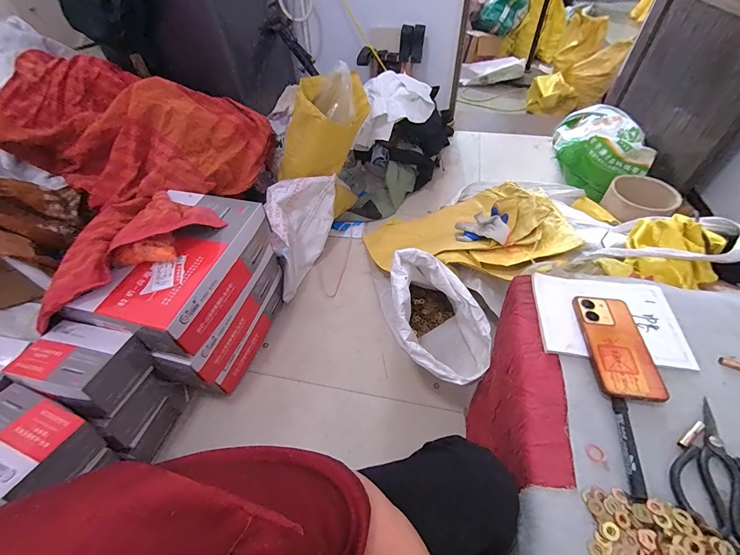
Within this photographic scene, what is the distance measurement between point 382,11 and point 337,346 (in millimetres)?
1491

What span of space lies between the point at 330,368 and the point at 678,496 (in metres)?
0.75

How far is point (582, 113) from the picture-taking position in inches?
55.57

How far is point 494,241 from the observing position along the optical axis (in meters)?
1.05

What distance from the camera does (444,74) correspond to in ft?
5.08

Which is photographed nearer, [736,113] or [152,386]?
[152,386]

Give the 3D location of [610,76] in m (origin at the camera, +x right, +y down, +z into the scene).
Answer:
(1.361, -1.139, 1.847)

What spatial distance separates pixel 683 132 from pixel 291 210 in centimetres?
140.9

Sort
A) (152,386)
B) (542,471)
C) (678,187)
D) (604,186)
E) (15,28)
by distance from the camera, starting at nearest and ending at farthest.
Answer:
(542,471) → (152,386) → (15,28) → (678,187) → (604,186)

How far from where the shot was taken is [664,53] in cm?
122.6

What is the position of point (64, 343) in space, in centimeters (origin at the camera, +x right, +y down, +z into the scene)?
(-56.3, 12.2, 60.4)

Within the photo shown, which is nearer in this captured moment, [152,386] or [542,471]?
[542,471]

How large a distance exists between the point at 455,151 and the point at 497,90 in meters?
1.10

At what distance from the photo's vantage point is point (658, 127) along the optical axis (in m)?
1.29

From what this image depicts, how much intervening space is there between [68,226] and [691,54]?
77.52 inches

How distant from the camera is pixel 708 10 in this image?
1.03 meters

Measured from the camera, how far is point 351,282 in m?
1.16

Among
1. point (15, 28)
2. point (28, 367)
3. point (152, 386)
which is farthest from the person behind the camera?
point (15, 28)

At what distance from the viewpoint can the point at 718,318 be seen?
50.6cm

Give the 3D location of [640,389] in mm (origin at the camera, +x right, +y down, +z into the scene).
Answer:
(352, 145, 425)

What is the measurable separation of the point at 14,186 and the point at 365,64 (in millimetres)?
1368

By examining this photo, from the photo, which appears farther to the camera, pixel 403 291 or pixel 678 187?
pixel 678 187

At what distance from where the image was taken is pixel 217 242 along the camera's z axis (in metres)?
0.77
